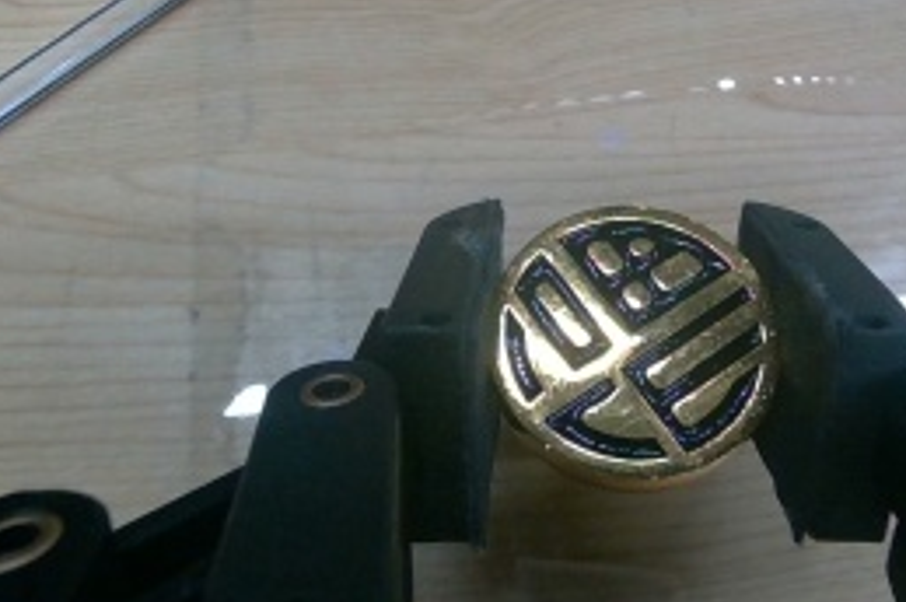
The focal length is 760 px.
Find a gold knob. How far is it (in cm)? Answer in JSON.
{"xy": [634, 344], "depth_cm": 7.5}
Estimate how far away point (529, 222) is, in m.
0.134
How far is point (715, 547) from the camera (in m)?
0.108
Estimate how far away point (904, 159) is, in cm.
14.1
